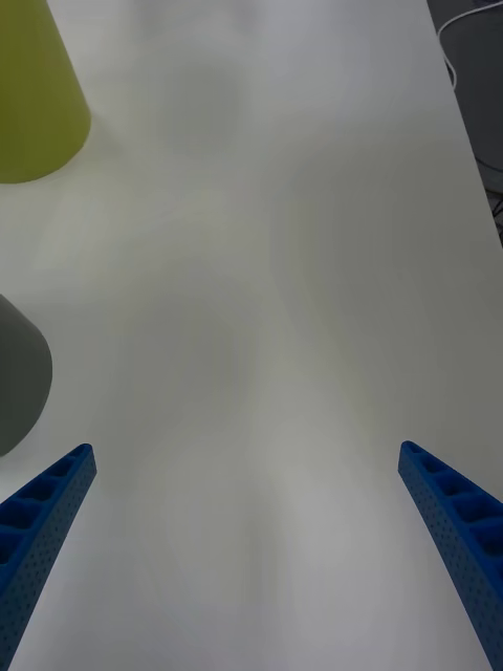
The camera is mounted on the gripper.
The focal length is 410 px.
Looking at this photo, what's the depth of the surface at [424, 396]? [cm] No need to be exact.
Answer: 35 cm
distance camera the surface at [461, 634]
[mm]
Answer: 291 mm
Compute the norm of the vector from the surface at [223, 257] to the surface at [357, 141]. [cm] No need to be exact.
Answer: 21 cm
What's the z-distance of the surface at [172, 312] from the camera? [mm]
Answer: 400 mm
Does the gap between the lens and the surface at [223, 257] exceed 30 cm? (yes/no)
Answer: yes
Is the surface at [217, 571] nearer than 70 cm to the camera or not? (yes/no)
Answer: yes
